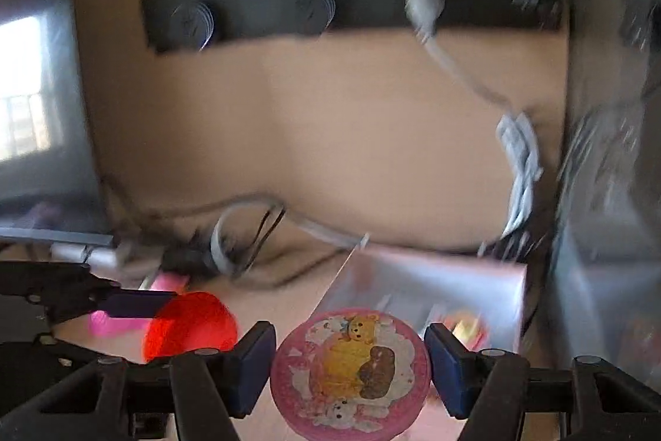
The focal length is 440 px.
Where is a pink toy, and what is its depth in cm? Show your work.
Position in the image: (349, 375)
Edge pixels: (274, 400), (428, 359)
Apparent span = √((428 − 274)² + (400 − 359)²) = 159 px
Actual span ≈ 4.3 cm
Distance from the camera = focal length × actual span ÷ apparent span = 440 × 4.3 ÷ 159 = 11.9 cm
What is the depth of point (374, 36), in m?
0.44
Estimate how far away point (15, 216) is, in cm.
54.3
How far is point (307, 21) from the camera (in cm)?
43.0
